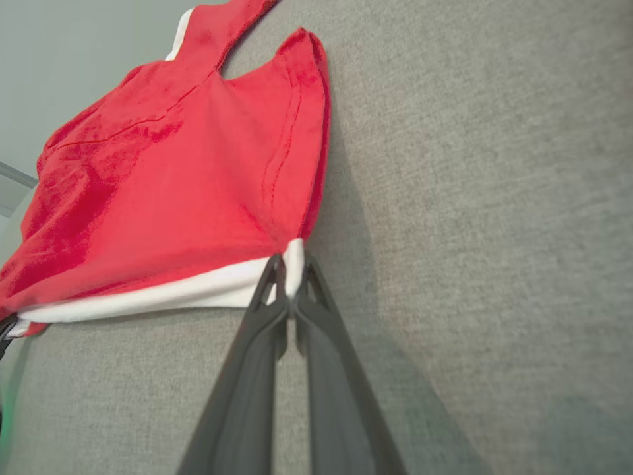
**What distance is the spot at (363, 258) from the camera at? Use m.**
~0.121 m

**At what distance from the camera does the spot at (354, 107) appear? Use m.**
~0.154 m

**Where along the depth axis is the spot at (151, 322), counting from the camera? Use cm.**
~16.1 cm

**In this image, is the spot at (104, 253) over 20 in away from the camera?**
no

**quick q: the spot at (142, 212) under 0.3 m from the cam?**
yes

